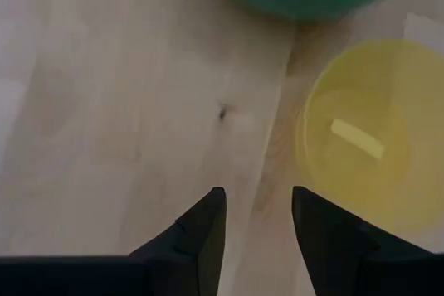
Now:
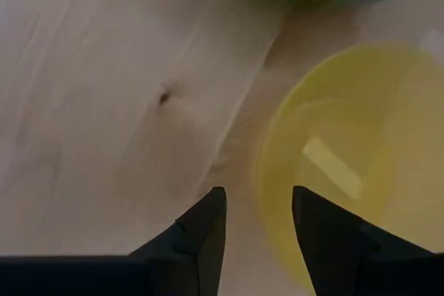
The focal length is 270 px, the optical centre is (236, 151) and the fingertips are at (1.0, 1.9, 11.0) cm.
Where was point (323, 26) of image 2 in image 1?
[324, 36]
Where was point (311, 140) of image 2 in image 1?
[334, 121]
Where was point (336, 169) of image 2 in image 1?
[360, 138]
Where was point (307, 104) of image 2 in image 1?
[326, 95]
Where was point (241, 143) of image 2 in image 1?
[283, 135]
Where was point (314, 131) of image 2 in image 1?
[336, 114]
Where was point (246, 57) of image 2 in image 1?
[272, 71]
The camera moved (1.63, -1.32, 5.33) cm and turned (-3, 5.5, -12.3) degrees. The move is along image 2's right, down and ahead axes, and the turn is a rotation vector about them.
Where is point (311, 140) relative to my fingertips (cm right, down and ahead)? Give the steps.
Same point in image 1: (334, 121)
Lens distortion: small
Without the rotation = (334, 121) rotated by (3, -5.5, 12.3) degrees = (312, 126)
Parallax in y = 126 - 140 = -14 px
Pixels from centre = 126 - 151 = -25 px
Depth = (focal length * move down - pixels from centre * move ahead) / parallax = (270 * (-1.32) - (-25) * 5.33) / (-14) = (-356.4 - (-133.25)) / (-14) = -223.15 / (-14) = 15.9 cm
Right of the camera = (x - centre x) * depth / focal length = (311 - 236) * 15.9 / 270 = 4.4 cm
Down from the camera = (y - centre y) * depth / focal length = (140 - 151) * 15.9 / 270 = -0.6 cm
From the fingertips = (right, down, depth) - fingertips = (4.4, -0.6, 15.9) - (1.0, 1.9, 11.0) = (3.4, -2.5, 4.9) cm
If I closed now, would that point be between the fingertips? no
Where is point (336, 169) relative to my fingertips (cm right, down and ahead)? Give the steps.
Same point in image 1: (360, 138)
Lens distortion: small
Without the rotation = (360, 138) rotated by (3, -5.5, 12.3) degrees = (332, 148)
Parallax in y = 148 - 169 = -21 px
Pixels from centre = 148 - 151 = -3 px
Depth = (focal length * move down - pixels from centre * move ahead) / parallax = (270 * (-1.32) - (-3) * 5.33) / (-21) = (-356.4 - (-15.99)) / (-21) = -340.41 / (-21) = 16.2 cm
Right of the camera = (x - centre x) * depth / focal length = (336 - 236) * 16.2 / 270 = 6.0 cm
Down from the camera = (y - centre y) * depth / focal length = (169 - 151) * 16.2 / 270 = 1.1 cm
From the fingertips = (right, down, depth) - fingertips = (6.0, 1.1, 16.2) - (1.0, 1.9, 11.0) = (5.0, -0.8, 5.2) cm
If I closed now, would that point be between the fingertips? no
